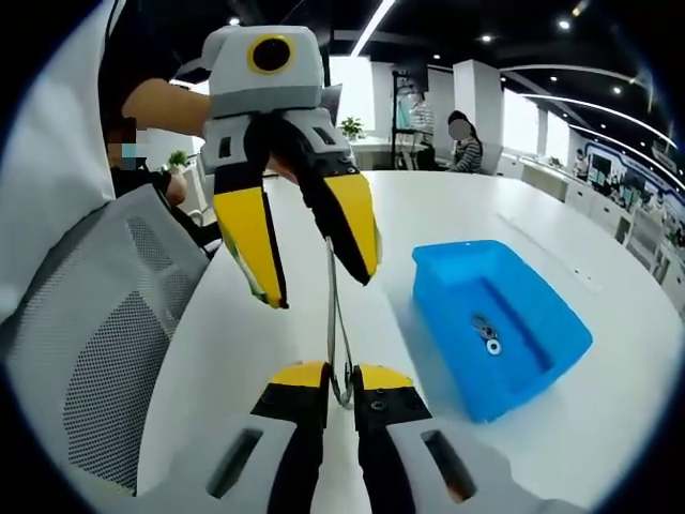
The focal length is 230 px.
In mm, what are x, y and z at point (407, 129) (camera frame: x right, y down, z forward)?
(536, -1120, 1626)

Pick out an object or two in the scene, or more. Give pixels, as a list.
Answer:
- tweezers (331, 310)

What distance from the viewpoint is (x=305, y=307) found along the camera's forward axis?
0.732 ft

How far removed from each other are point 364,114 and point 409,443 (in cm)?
463.4

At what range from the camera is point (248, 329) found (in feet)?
0.652

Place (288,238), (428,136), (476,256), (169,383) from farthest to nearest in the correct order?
1. (428,136)
2. (288,238)
3. (476,256)
4. (169,383)

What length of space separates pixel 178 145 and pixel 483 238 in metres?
5.400

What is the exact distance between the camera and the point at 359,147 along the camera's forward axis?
2.026 m

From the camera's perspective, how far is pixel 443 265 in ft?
0.721

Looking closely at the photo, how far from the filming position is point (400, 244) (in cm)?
32.0

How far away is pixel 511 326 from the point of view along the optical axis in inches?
6.94

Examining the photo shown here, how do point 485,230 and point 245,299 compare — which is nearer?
point 245,299

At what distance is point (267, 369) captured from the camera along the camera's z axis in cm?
16.2

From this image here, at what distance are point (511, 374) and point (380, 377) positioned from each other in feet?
0.453

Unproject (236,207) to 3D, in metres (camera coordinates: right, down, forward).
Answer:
(-0.043, -0.022, 0.081)

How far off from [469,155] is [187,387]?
7.415 ft

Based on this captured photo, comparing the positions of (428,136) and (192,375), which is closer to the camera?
(192,375)

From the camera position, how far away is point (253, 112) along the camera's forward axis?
114 millimetres
